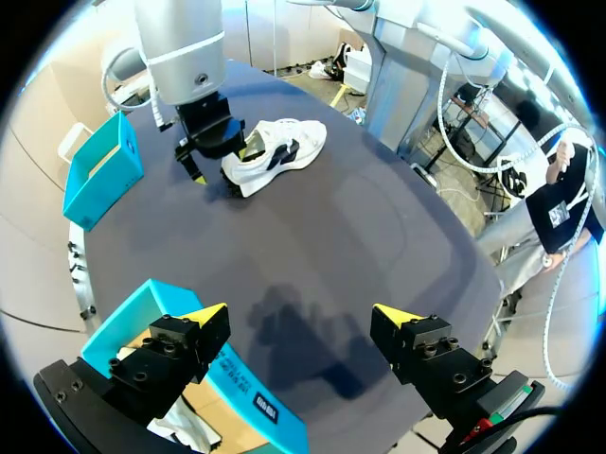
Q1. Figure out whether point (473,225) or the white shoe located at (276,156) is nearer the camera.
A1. the white shoe located at (276,156)

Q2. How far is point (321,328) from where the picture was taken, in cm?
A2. 34.5cm

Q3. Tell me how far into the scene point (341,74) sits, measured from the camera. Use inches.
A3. 76.5in

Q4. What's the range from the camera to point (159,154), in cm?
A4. 49.4cm

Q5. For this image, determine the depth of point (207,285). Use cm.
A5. 36.4cm

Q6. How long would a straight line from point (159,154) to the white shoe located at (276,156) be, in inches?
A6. 16.7in

